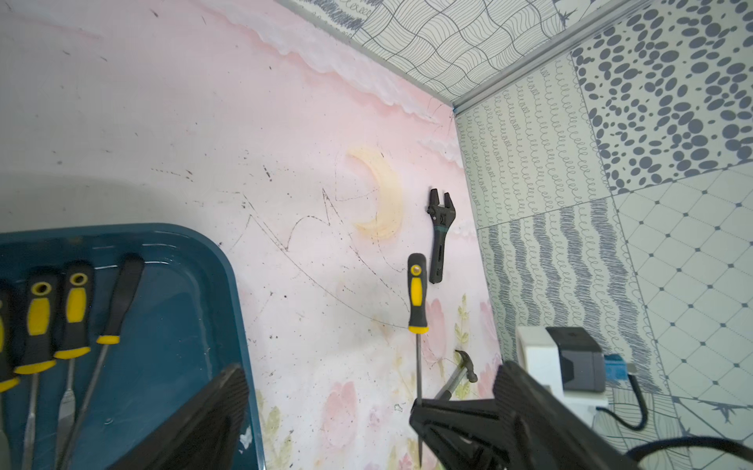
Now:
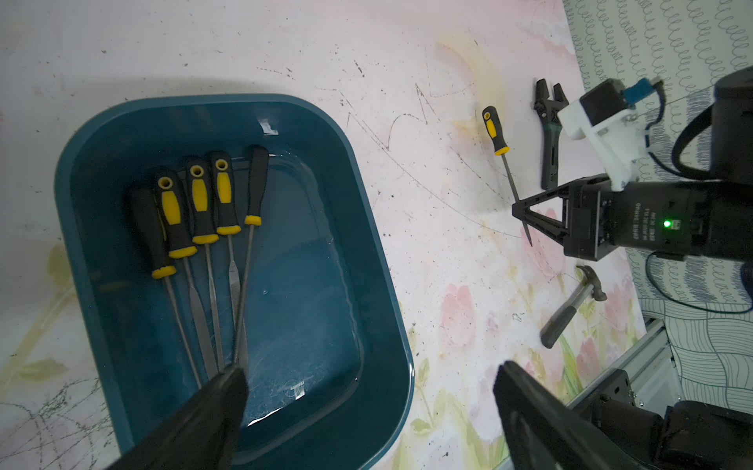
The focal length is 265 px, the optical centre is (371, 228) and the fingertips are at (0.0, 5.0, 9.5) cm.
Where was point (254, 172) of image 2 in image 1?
[120, 286]
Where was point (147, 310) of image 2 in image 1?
out of view
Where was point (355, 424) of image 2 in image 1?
out of view
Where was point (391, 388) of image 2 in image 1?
out of view
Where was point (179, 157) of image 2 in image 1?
[26, 267]
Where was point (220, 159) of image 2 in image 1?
[78, 273]
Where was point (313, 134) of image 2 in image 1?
[196, 254]
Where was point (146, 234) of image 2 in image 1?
out of view
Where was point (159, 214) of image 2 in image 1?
out of view
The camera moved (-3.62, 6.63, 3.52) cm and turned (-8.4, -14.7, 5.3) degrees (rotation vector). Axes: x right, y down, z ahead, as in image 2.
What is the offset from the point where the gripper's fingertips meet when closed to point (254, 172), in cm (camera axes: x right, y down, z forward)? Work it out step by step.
In image 1: (120, 286)
Lens distortion: small, but non-square pixels can throw off triangulation
Depth ≈ 21.5 cm
Right of the camera ≈ -9.5 cm
Down from the camera ≈ -4.3 cm
Offset = (right, down, depth) − fingertips = (-9.5, -4.3, 21.5) − (0.0, 5.0, 9.5) = (-9.5, -9.3, 12.0) cm
If I closed now, would that point be between the fingertips? no
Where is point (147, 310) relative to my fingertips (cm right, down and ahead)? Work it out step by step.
In image 1: out of view, so can't triangulate
Depth ≈ 18.1 cm
Right of the camera ≈ -15.3 cm
Down from the camera ≈ 5.3 cm
Offset = (right, down, depth) − fingertips = (-15.3, 5.3, 18.1) − (0.0, 5.0, 9.5) = (-15.3, 0.3, 8.6) cm
If I closed now, would that point be between the fingertips? no
